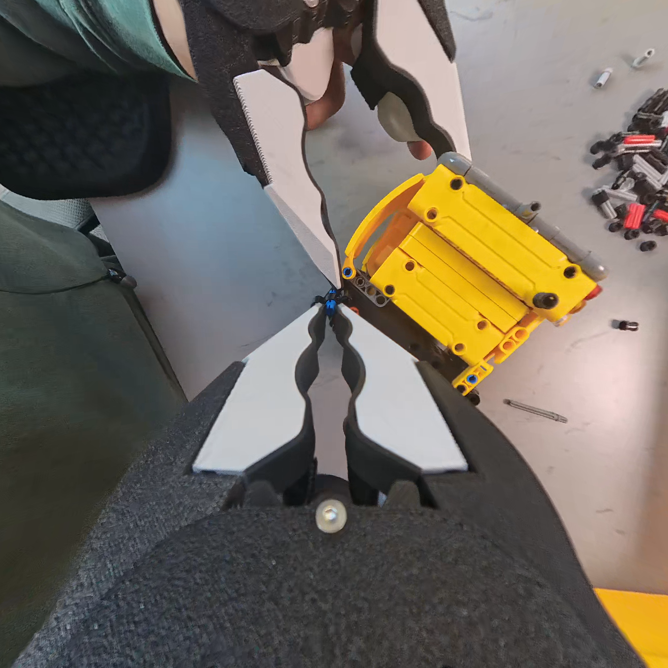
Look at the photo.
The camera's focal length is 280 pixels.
Looking at the spot at pixel (348, 259) and the thin grey axle near (535, 411), the camera sits closer to the spot at pixel (348, 259).
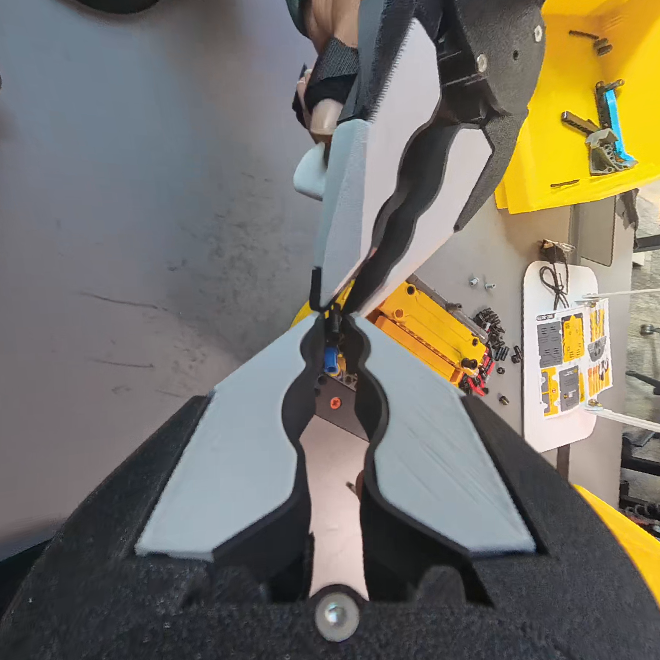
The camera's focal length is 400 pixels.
Looking at the yellow block near (427, 333) and the white instruction card near (562, 359), the camera sits closer to the yellow block.
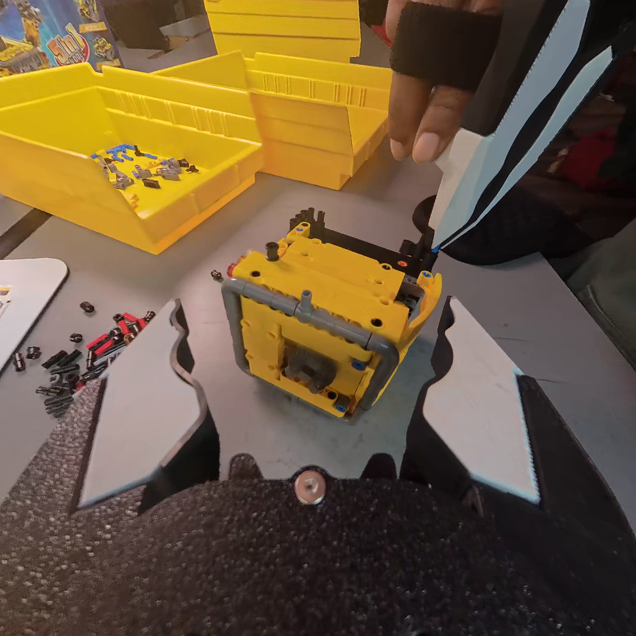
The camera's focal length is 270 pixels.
Looking at the grey table near (499, 309) and the yellow bin near (103, 144), the camera sits closer to the grey table.
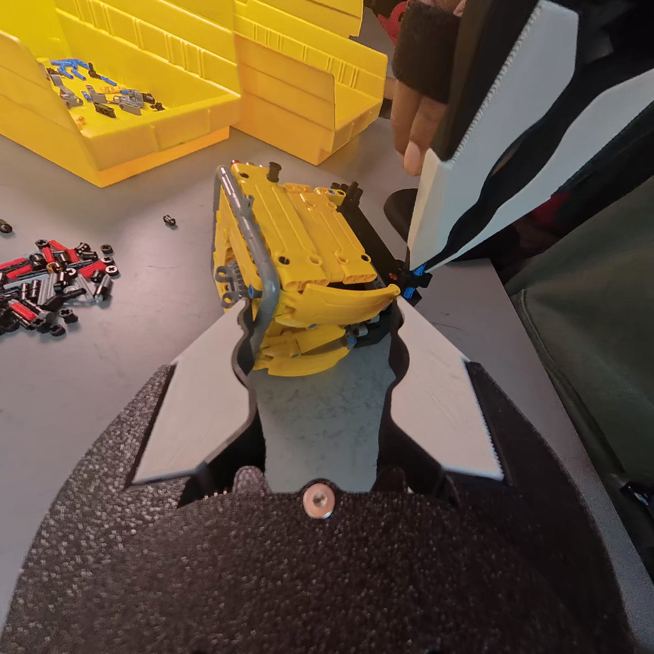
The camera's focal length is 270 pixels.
Looking at the model near (304, 240) and the grey table near (141, 336), the camera sits closer to the model.
